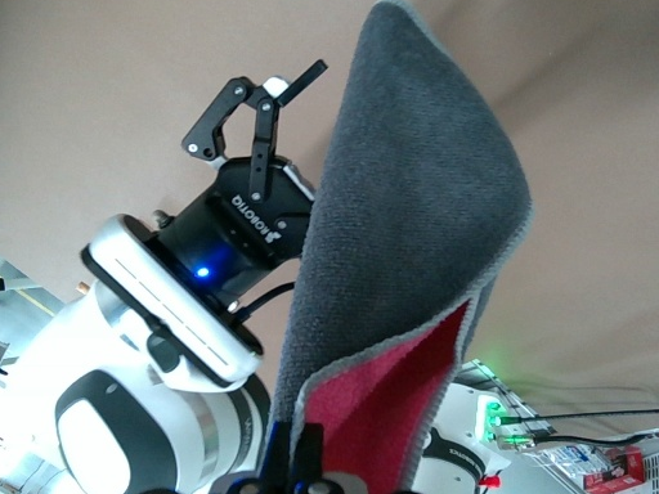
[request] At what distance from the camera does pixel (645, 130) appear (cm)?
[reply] 50.0 centimeters.
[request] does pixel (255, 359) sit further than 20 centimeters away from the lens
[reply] yes
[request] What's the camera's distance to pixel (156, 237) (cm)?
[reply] It's about 32.8 centimeters away.
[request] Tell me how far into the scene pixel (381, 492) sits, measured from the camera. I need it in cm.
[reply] Estimated at 15.9 centimeters.
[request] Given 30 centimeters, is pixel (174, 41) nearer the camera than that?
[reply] no
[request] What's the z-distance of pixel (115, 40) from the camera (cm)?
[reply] It's roughly 65.9 centimeters from the lens.
